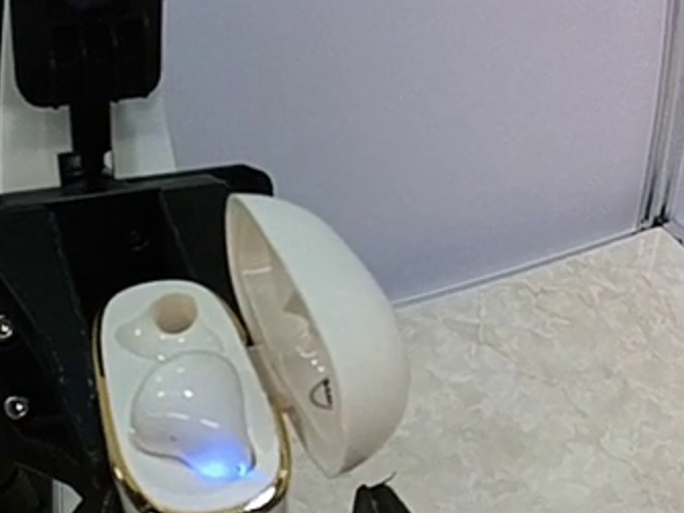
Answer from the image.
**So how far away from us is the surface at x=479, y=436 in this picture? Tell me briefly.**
Estimated at 587 millimetres.

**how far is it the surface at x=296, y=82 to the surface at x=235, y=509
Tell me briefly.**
Somewhere around 563 millimetres.

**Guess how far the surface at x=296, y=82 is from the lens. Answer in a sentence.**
It's roughly 607 millimetres from the lens.

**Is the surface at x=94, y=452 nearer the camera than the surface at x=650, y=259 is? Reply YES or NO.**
YES

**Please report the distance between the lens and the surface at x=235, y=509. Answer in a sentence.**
It's 76 millimetres away.

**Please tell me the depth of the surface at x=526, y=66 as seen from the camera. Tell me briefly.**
675 millimetres.

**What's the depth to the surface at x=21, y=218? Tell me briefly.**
147 millimetres from the camera.

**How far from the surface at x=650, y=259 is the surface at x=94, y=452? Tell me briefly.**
~762 millimetres

